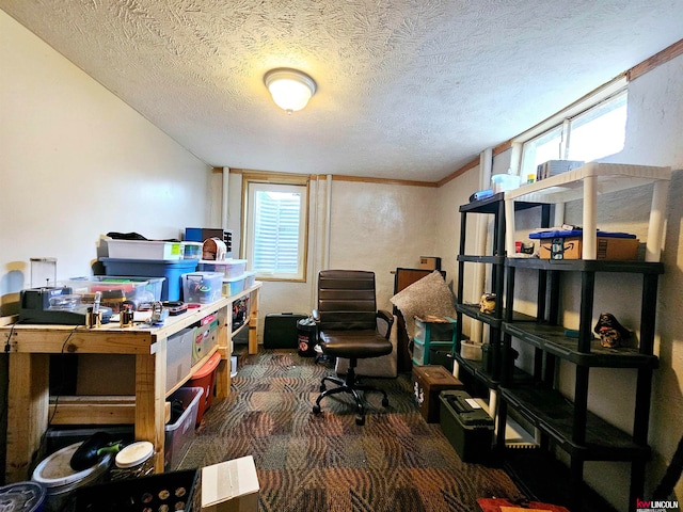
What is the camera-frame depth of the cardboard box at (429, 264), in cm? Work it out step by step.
Edges: (419, 262), (441, 263)
Physical size across the line of sight ≈ 28.3 cm
Size in the image = √((441 − 419)² + (263 − 262)²) = 22 px
Focal length ≈ 270 px
Depth = focal length × physical size ÷ size in the image = 270 × 28.3 ÷ 22 = 347.3 cm
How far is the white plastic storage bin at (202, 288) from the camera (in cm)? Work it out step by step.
Edges: (182, 287), (222, 287)
Physical size across the line of sight ≈ 28.4 cm
Size in the image = 222 − 182 = 40 px
Depth = focal length × physical size ÷ size in the image = 270 × 28.4 ÷ 40 = 191.7 cm
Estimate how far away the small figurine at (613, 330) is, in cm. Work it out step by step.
Edges: (600, 314), (629, 342)
Physical size across the line of sight ≈ 19.0 cm
Size in the image = √((629 − 600)² + (342 − 314)²) = 40 px
Depth = focal length × physical size ÷ size in the image = 270 × 19.0 ÷ 40 = 128.2 cm
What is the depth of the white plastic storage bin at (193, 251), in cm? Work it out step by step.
Edges: (183, 250), (202, 250)
Physical size across the line of sight ≈ 15.0 cm
Size in the image = 202 − 183 = 19 px
Depth = focal length × physical size ÷ size in the image = 270 × 15.0 ÷ 19 = 213.2 cm
